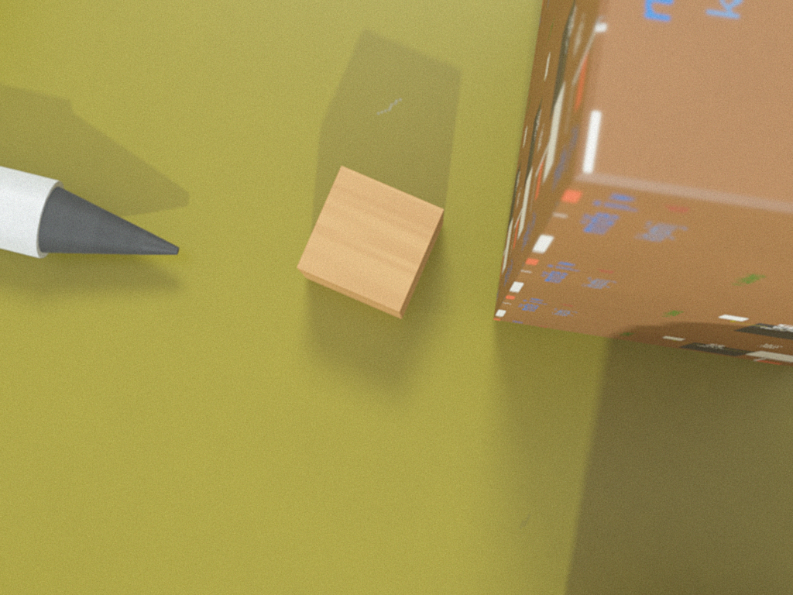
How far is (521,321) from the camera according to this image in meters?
0.331

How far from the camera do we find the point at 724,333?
278 millimetres

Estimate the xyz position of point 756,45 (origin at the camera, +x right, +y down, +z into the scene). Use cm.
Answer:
(3.3, -2.3, 14.0)

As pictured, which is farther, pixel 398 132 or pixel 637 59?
pixel 398 132

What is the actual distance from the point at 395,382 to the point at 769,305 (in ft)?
0.429

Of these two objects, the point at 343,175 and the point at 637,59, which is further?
the point at 343,175

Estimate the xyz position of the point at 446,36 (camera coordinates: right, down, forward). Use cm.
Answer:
(1.1, -5.9, 34.3)

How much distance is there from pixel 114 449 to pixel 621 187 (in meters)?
0.219

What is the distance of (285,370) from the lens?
338 millimetres

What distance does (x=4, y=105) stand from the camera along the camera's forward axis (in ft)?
1.131

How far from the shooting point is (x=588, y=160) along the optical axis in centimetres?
14.0

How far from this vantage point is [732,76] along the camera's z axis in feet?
0.459

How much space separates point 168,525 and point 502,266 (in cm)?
9.4

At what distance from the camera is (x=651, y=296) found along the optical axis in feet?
0.765

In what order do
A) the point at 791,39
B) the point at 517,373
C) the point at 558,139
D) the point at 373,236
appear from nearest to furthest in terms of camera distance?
the point at 791,39, the point at 558,139, the point at 373,236, the point at 517,373

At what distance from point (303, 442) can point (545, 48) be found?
11.1cm

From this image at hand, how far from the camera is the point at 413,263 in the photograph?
12.43 inches
